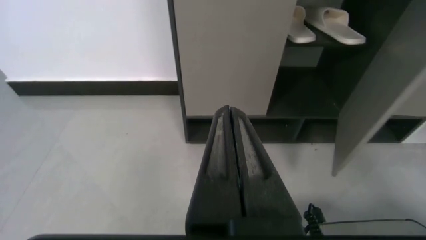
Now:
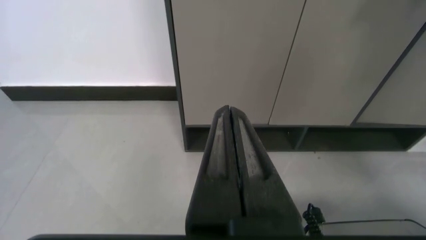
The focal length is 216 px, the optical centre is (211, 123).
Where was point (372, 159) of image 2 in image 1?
[367, 151]
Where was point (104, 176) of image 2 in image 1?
[108, 167]
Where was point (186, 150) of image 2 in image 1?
[186, 141]
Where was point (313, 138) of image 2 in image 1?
[310, 131]
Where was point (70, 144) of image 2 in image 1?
[75, 137]
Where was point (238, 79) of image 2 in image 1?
[237, 71]
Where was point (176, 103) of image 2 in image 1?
[178, 97]
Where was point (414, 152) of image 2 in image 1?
[408, 144]
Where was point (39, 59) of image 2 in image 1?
[44, 55]
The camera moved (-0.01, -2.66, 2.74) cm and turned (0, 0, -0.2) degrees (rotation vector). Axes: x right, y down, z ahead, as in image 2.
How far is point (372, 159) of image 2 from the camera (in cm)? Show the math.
Match in image 1: (367, 151)
Lens distortion: small
Without the rotation = (367, 151) rotated by (0, 0, 0.2) degrees = (367, 152)
Disparity in y = 152 − 159 = -7 px, too small to triangulate
Depth ≈ 84.5 cm
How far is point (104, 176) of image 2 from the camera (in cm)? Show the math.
Match in image 1: (108, 167)
Lens distortion: small
Without the rotation = (108, 167) rotated by (0, 0, 0.2) degrees = (108, 167)
Disparity in y = 167 − 176 = -9 px, too small to triangulate
Depth ≈ 74.4 cm
